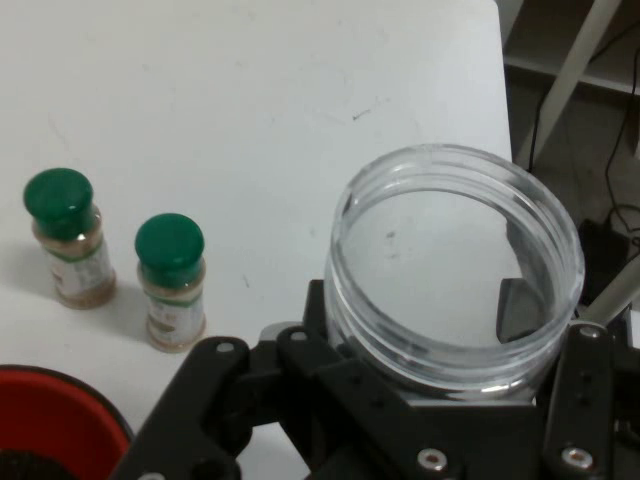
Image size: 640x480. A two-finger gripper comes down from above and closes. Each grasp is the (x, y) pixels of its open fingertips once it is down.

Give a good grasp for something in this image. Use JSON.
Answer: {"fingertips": [[12, 239], [119, 211]]}

